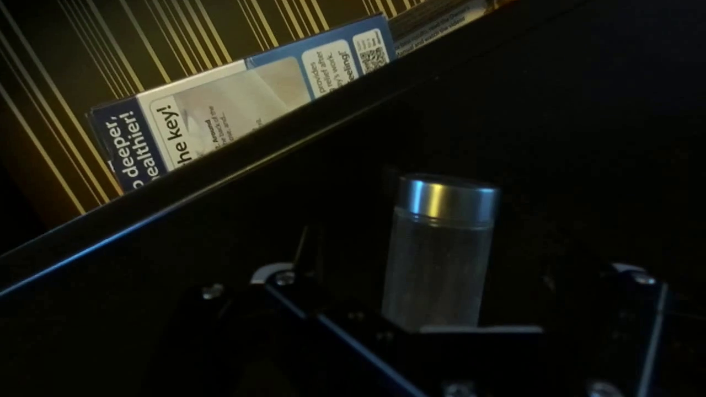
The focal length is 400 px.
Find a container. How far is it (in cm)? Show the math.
Pixel: (440, 264)
Opposite edges: (389, 246), (488, 262)
Span in pixels = sqrt((488 - 389)**2 + (262 - 246)**2) = 100 px
Actual span ~ 4.1 cm
Depth = focal length * actual span / span in pixels = 400 * 4.1 / 100 = 16.4 cm
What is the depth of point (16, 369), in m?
0.194
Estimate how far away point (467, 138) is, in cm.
19.5
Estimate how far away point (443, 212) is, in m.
0.156
